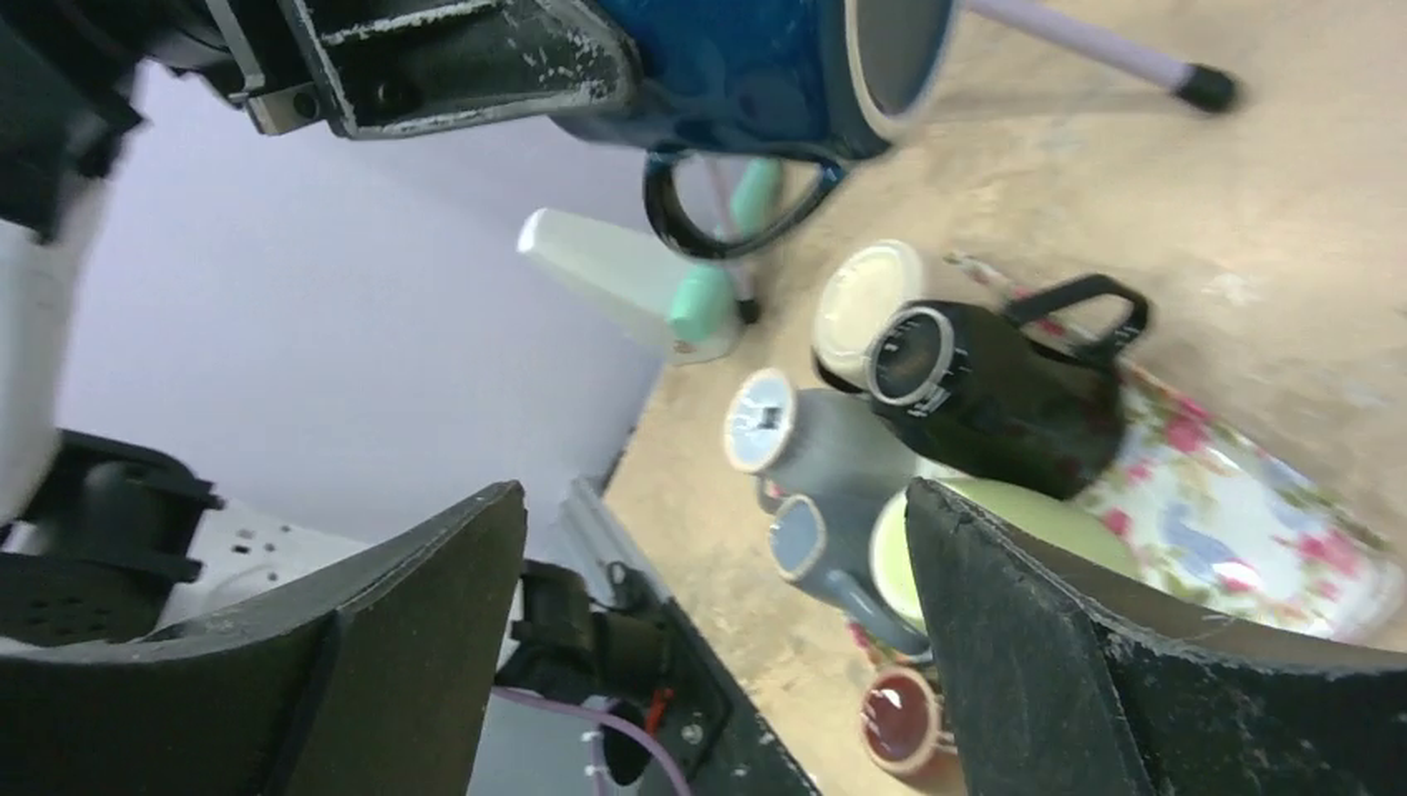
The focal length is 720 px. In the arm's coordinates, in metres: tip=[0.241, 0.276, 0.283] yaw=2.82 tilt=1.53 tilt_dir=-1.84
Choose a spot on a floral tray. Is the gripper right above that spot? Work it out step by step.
Floral tray: at (1243, 539)
Going straight down, the gripper lands at: (1251, 746)
Error right in the image ≈ 0.032 m
Error up in the image ≈ 0.072 m
Image right, in the arm's axes = (cos(yaw), sin(yaw)) = (cos(2.82), sin(2.82)) = (-0.949, 0.316)
Image up, in the arm's axes = (-sin(yaw), cos(yaw)) = (-0.316, -0.949)
Move = error right × image right + error up × image up = 0.032 × (-0.949, 0.316) + 0.072 × (-0.316, -0.949) = (-0.053, -0.058) m
Goal = tip + move = (0.241, 0.276) + (-0.053, -0.058) = (0.188, 0.218) m
Distance to move = √((-0.053)² + (-0.058)²) = 0.079 m
Lined up (within 0.02 m)? 0.079 ≥ 0.02, so no
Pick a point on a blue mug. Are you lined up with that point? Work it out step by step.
Blue mug: at (778, 78)
Going straight down, the gripper lands at: (1251, 746)
Error right in the image ≈ 0.059 m (as if seen from straight overhead; perspective puts the point's pixel left of the landing spot)
Error up in the image ≈ 0.064 m
Image right, in the arm's axes = (cos(yaw), sin(yaw)) = (cos(2.82), sin(2.82)) = (-0.949, 0.316)
Image up, in the arm's axes = (-sin(yaw), cos(yaw)) = (-0.316, -0.949)
Move = error right × image right + error up × image up = 0.059 × (-0.949, 0.316) + 0.064 × (-0.316, -0.949) = (-0.076, -0.042) m
Goal = tip + move = (0.241, 0.276) + (-0.076, -0.042) = (0.165, 0.234) m
Distance to move = √((-0.076)² + (-0.042)²) = 0.087 m
Lined up (within 0.02 m)? 0.087 ≥ 0.02, so no
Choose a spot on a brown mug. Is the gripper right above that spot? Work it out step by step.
Brown mug: at (906, 733)
Going straight down, the gripper lands at: (1251, 746)
Error right in the image ≈ -0.092 m
Error up in the image ≈ 0.010 m
Image right, in the arm's axes = (cos(yaw), sin(yaw)) = (cos(2.82), sin(2.82)) = (-0.949, 0.316)
Image up, in the arm's axes = (-sin(yaw), cos(yaw)) = (-0.316, -0.949)
Move = error right × image right + error up × image up = -0.092 × (-0.949, 0.316) + 0.010 × (-0.316, -0.949) = (0.084, -0.039) m
Goal = tip + move = (0.241, 0.276) + (0.084, -0.039) = (0.325, 0.237) m
Distance to move = √(0.084² + (-0.039)²) = 0.093 m
Lined up (within 0.02 m)? 0.093 ≥ 0.02, so no
